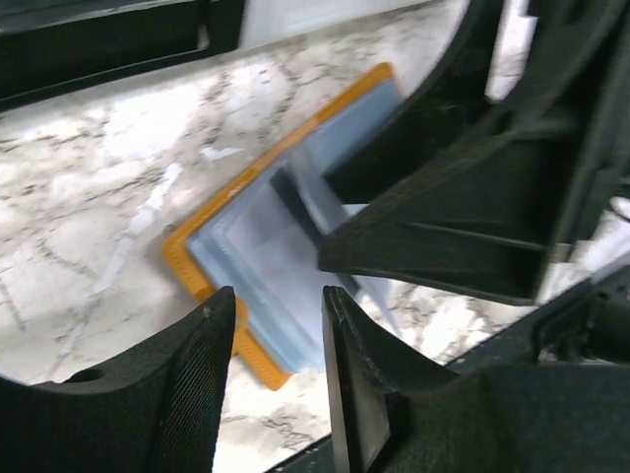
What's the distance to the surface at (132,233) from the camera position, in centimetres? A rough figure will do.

17 centimetres

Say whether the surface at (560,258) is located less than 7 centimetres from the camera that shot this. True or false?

false

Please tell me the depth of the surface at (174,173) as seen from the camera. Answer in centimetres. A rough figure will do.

18 centimetres

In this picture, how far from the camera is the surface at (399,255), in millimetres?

162 millimetres

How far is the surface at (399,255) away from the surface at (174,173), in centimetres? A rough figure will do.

10 centimetres

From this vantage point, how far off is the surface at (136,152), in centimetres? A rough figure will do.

17 centimetres

